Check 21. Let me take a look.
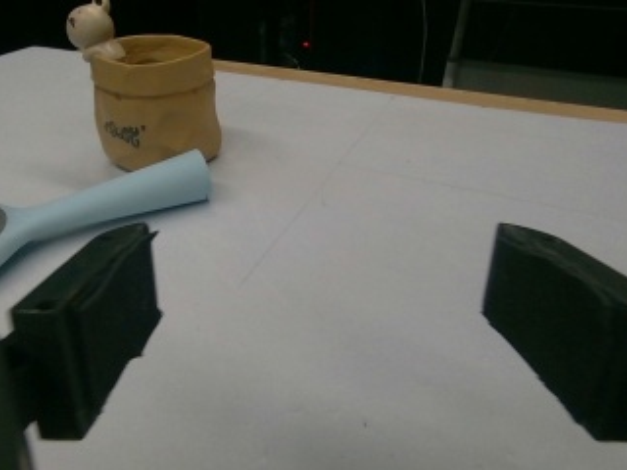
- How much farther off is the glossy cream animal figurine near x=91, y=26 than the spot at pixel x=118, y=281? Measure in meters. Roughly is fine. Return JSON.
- {"estimate_m": 0.16}
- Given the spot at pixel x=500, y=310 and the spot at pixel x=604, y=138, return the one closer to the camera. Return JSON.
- {"estimate": "spot at pixel x=500, y=310"}
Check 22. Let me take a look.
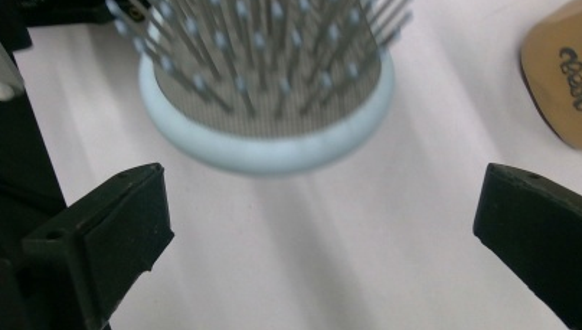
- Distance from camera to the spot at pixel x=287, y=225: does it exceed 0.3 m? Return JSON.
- {"estimate": false}
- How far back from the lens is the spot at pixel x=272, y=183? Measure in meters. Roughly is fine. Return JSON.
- {"estimate_m": 0.18}
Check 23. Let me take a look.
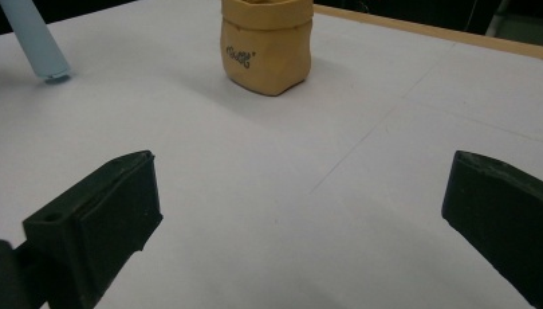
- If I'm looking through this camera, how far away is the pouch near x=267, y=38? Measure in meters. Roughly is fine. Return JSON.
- {"estimate_m": 0.22}
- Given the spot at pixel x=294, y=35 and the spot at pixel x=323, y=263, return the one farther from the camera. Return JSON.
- {"estimate": "spot at pixel x=294, y=35"}
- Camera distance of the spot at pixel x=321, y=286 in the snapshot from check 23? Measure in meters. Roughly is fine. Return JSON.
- {"estimate_m": 0.13}
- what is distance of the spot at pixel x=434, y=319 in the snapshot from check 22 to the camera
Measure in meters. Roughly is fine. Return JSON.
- {"estimate_m": 0.17}
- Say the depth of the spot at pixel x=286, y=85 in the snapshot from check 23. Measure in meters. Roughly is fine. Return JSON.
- {"estimate_m": 0.25}
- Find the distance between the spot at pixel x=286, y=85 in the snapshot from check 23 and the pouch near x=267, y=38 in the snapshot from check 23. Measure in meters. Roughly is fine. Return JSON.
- {"estimate_m": 0.04}
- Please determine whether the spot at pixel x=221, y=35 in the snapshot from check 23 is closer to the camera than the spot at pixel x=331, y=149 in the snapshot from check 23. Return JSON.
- {"estimate": false}
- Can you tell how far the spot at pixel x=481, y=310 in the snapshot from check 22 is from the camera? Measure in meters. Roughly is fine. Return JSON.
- {"estimate_m": 0.17}
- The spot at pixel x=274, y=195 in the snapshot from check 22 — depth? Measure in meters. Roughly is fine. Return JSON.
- {"estimate_m": 0.18}
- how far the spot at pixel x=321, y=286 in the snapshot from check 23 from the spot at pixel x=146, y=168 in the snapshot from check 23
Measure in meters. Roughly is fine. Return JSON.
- {"estimate_m": 0.09}
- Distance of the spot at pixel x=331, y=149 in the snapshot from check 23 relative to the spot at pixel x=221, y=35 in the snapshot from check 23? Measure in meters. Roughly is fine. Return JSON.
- {"estimate_m": 0.14}
